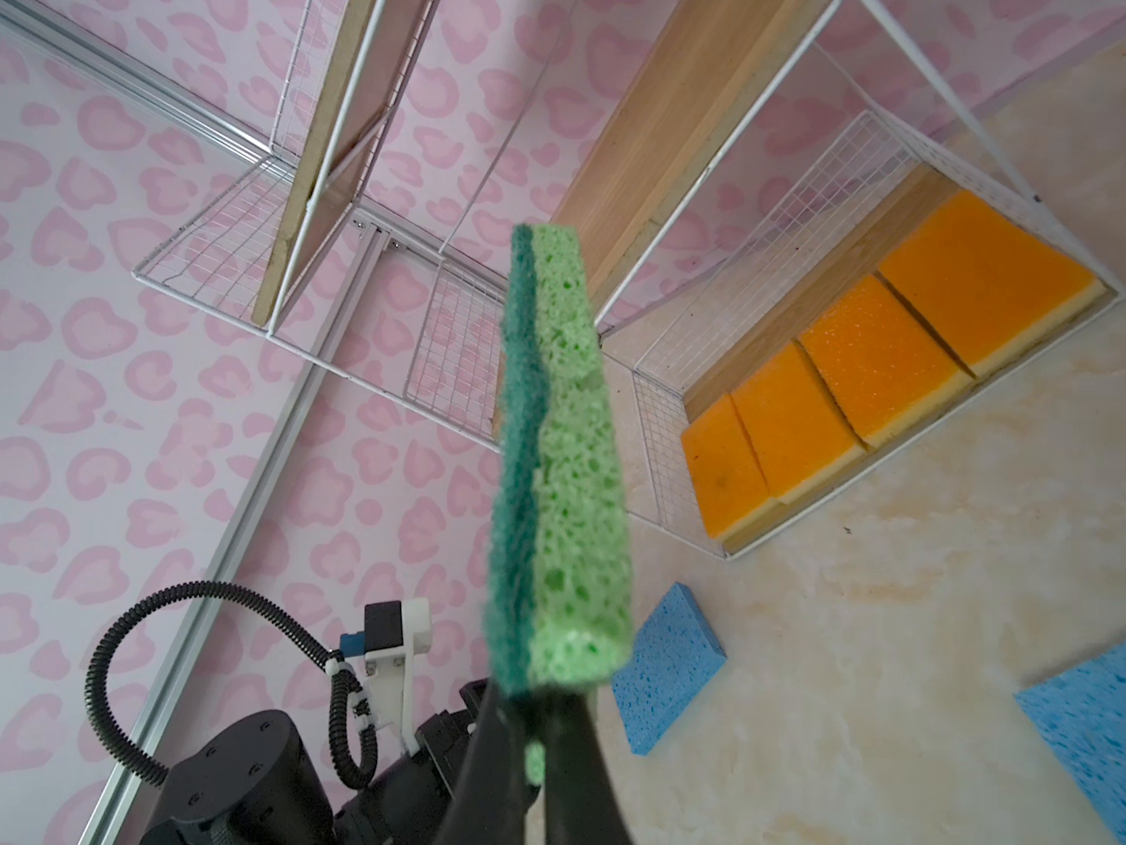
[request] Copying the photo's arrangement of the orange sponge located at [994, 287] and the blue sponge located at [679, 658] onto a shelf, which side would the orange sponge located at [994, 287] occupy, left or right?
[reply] Right.
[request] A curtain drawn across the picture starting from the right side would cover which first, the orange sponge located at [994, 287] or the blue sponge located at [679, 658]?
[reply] The orange sponge.
